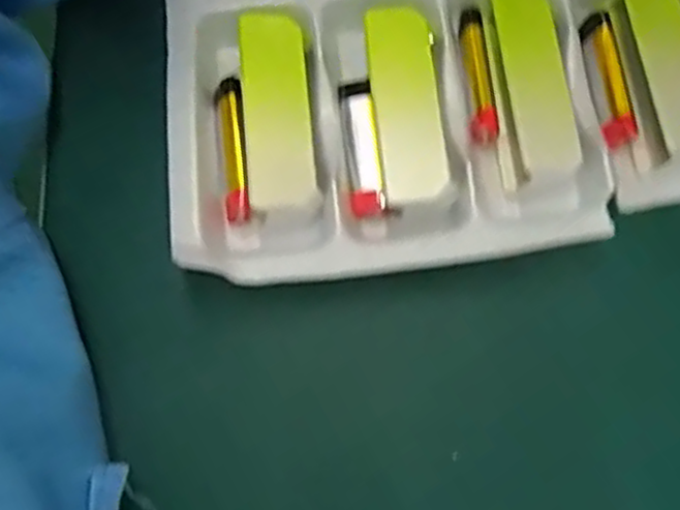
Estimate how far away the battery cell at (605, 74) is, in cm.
29.9
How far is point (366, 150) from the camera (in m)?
0.284
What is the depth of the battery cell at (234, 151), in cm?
29.4
